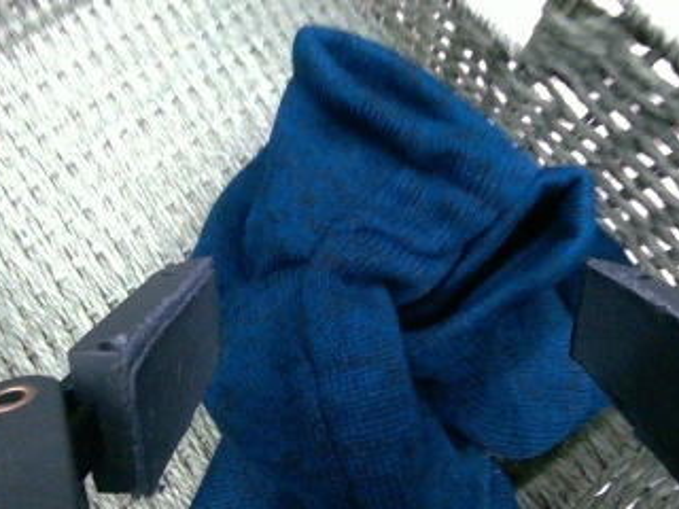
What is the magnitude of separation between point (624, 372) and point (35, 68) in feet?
0.992

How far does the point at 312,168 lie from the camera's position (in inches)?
5.67

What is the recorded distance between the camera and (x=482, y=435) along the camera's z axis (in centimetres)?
13.9

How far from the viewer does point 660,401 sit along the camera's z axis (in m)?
0.072

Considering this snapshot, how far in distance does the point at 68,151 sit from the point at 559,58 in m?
0.230

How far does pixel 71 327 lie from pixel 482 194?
19.7 cm

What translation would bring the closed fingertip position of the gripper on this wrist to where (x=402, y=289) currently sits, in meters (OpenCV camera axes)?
(0.004, 0.003, 0.019)

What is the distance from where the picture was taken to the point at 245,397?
0.414 feet

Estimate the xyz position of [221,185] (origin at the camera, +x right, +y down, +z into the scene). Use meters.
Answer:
(-0.058, -0.034, 0.229)

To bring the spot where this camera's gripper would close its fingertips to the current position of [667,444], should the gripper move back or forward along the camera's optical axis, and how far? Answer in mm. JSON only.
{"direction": "back", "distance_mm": 43}

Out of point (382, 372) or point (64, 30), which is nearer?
point (382, 372)

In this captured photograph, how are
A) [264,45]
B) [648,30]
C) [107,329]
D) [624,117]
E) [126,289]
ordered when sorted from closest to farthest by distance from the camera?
[107,329] → [648,30] → [624,117] → [126,289] → [264,45]

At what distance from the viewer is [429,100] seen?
0.128 m

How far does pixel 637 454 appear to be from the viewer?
18.7cm

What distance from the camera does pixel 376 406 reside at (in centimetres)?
12.2

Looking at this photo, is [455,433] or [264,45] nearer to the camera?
[455,433]

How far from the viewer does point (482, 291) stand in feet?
0.440

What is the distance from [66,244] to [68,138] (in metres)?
0.057

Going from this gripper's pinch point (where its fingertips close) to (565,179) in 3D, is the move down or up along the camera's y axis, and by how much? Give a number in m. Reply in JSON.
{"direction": "up", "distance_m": 0.026}

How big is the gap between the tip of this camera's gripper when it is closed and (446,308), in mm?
32

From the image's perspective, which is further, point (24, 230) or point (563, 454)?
point (24, 230)

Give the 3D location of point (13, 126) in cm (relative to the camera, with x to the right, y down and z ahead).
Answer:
(-17.0, -6.7, 24.6)

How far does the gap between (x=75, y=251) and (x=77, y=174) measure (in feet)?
0.131

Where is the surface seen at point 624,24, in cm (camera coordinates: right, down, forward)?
(7.3, -5.9, 11.4)

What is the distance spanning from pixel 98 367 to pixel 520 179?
0.098 metres

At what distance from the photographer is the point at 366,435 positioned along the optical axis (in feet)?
0.396

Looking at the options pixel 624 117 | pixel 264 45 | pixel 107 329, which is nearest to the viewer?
pixel 107 329
